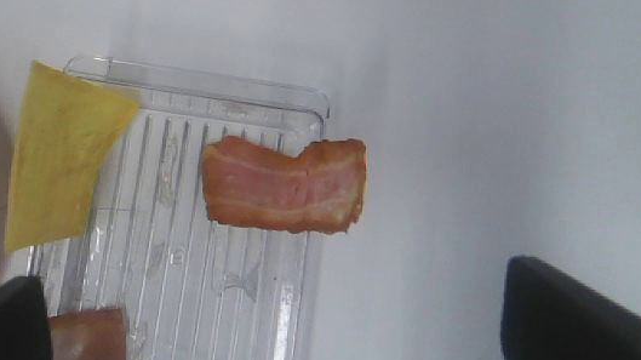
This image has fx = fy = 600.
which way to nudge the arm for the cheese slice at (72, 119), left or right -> Left.
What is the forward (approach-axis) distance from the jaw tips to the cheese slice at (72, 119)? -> 18 centimetres.
